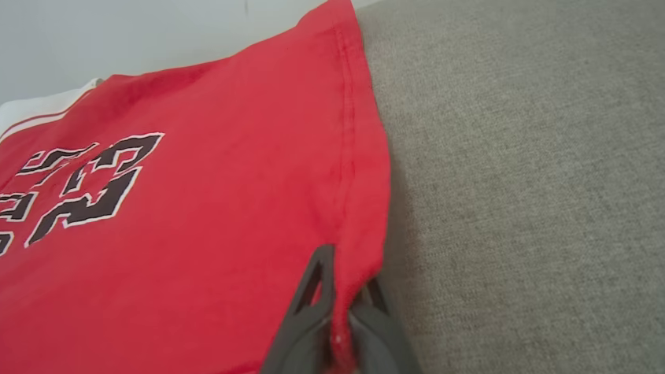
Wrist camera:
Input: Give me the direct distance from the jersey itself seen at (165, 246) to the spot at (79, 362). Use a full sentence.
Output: Measured in 3D, the distance from the jersey itself seen at (165, 246) to the spot at (79, 362) is 6.2 centimetres.
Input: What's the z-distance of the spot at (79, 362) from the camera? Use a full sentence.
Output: The spot at (79, 362) has a depth from the camera of 16.2 centimetres.
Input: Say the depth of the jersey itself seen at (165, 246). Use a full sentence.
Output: In camera coordinates, the jersey itself seen at (165, 246) has a depth of 19.2 centimetres.
